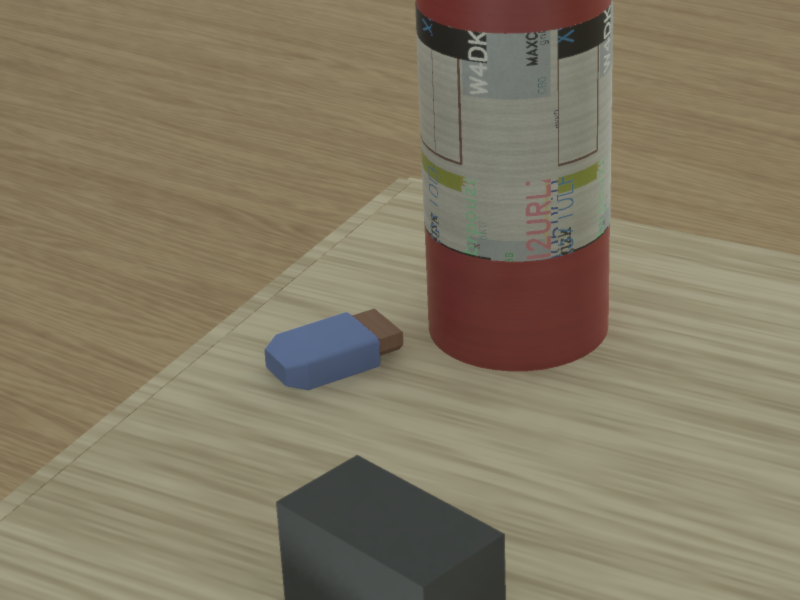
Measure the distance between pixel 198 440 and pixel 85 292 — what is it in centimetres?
247.1

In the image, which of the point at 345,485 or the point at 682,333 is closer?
the point at 345,485

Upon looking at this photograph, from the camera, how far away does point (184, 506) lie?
0.552 meters

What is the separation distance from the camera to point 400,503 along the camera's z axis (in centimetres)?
48.4

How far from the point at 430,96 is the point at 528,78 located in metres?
0.035

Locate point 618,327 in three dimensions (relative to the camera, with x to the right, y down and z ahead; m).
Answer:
(0.072, 0.009, 0.631)

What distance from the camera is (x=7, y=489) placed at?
254.0cm

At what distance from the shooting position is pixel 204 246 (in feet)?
10.286

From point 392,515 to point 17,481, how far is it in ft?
7.041

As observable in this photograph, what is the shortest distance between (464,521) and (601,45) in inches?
6.60

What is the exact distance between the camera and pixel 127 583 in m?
0.521

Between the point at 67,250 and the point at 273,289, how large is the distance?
2.532m

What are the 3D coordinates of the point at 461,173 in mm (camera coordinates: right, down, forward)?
(19, -39, 582)

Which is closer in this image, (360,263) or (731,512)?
(731,512)

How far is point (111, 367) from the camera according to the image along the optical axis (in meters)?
2.807

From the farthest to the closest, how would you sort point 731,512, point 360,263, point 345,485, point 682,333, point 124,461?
point 360,263
point 682,333
point 124,461
point 731,512
point 345,485

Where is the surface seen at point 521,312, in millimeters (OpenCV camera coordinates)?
(38, 4, 599)

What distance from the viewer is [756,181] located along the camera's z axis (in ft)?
10.697

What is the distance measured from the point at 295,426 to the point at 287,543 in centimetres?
9.9

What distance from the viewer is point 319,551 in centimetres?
48.1

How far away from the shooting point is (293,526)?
48.6cm

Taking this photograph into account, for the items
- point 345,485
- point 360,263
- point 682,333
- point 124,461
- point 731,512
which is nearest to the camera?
point 345,485

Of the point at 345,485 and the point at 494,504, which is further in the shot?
the point at 494,504
